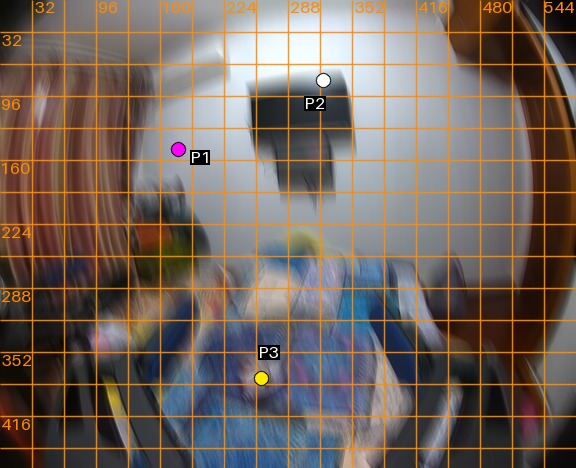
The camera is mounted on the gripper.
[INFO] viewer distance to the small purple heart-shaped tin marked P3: 37 centimeters
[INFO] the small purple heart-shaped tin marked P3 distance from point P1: 205 centimeters
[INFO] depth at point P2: 128 centimeters
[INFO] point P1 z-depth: 182 centimeters
